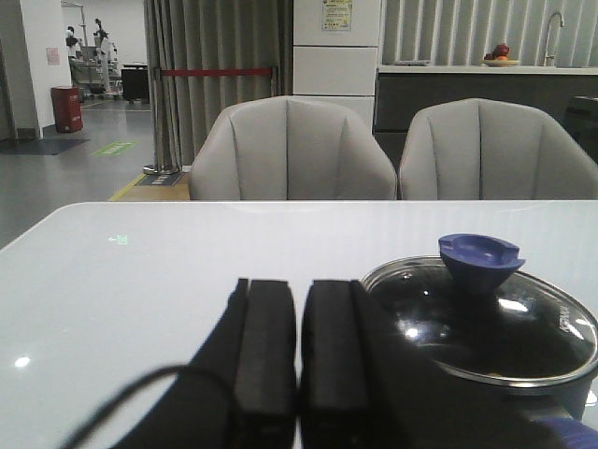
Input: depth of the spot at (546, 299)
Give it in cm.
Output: ~35.2 cm
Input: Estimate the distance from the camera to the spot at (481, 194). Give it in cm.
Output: ~120.7 cm
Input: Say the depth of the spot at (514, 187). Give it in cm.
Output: ~117.7 cm
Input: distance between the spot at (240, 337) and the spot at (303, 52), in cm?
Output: ~326.5 cm
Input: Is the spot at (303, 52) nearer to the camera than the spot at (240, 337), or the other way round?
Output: the spot at (240, 337)
